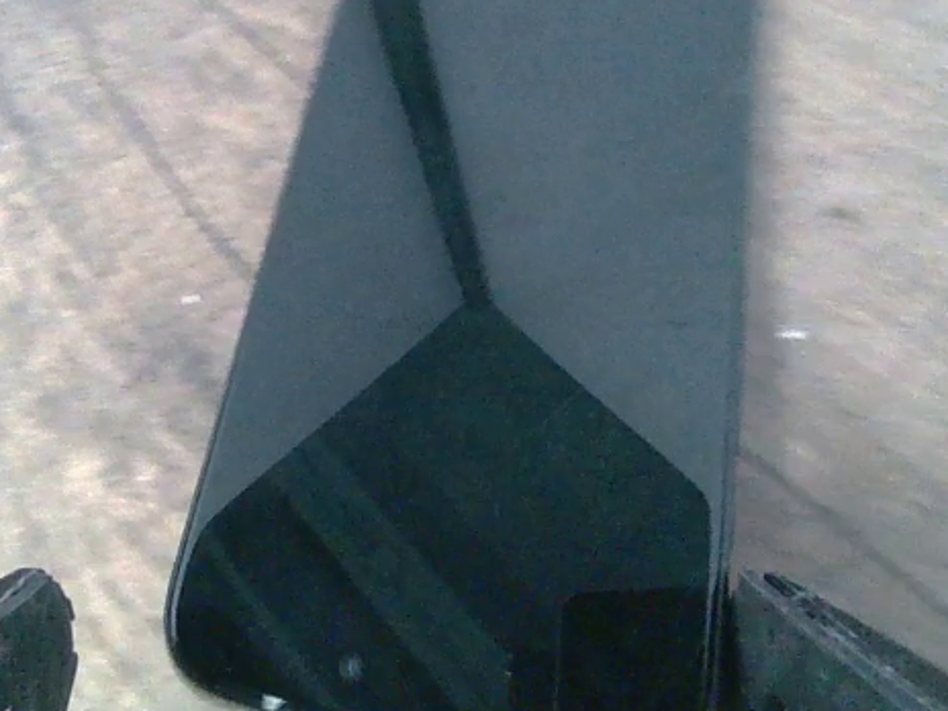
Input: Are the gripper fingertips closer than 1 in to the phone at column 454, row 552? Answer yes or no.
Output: yes
